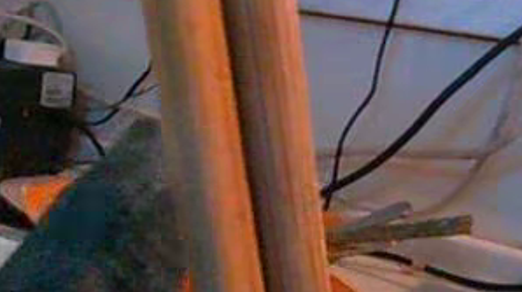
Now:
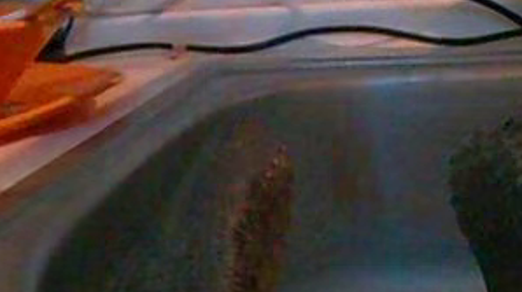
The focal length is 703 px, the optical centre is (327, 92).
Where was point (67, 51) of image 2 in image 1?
hidden
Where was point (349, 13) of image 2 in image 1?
out of view
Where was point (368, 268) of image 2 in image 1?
out of view
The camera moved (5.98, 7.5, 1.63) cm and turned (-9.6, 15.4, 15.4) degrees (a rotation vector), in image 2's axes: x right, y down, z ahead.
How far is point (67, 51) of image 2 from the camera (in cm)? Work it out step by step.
In image 1: hidden, so can't triangulate
Estimated depth ≈ 57.8 cm
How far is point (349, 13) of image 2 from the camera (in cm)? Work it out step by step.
In image 1: out of view, so can't triangulate
Estimated depth ≈ 54.3 cm
